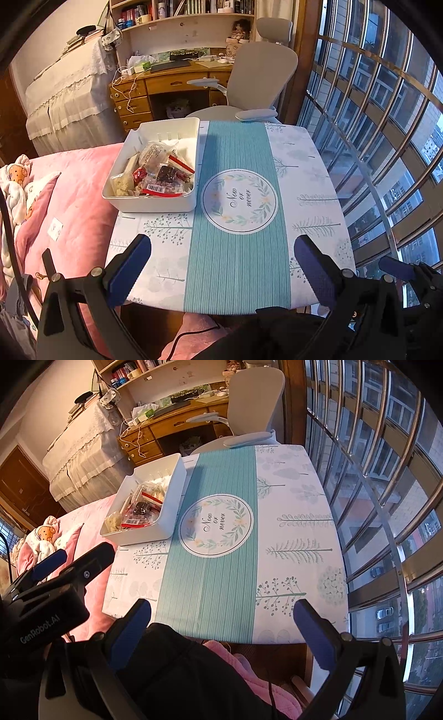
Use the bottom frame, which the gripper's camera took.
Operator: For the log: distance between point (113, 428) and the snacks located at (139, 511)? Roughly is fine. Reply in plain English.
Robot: Point (113, 428) and the snacks located at (139, 511) sit about 1.42 metres from each other.
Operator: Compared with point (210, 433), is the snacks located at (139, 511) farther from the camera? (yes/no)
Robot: no
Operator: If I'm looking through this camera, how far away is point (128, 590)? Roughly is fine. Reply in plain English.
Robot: Along the camera's viewing axis, point (128, 590) is 0.41 metres out.
